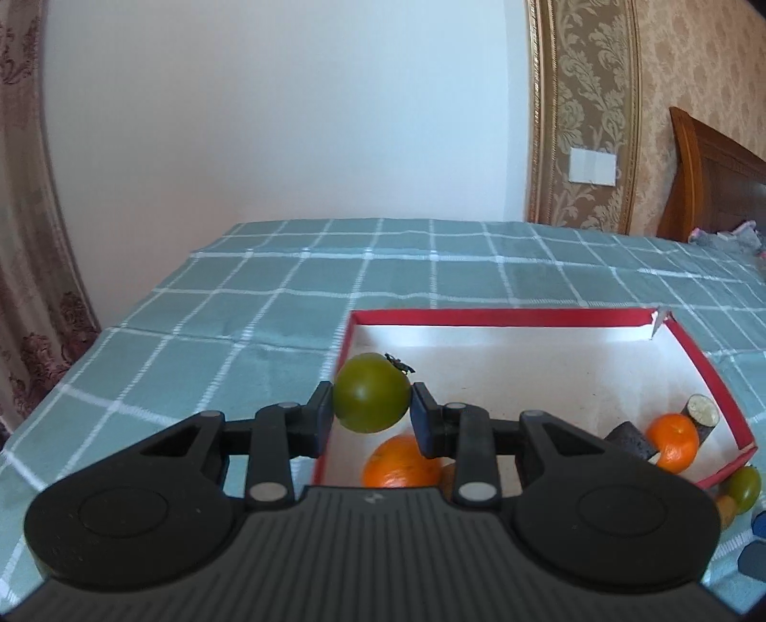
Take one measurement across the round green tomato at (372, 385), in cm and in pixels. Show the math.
Actual size ≈ 3.4 cm
Edge pixels: (367, 433), (377, 353)
Apparent size = √((377 - 367)² + (433 - 353)²) = 81 px
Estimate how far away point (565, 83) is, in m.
0.644
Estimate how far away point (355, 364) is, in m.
0.143
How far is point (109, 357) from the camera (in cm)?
30.1
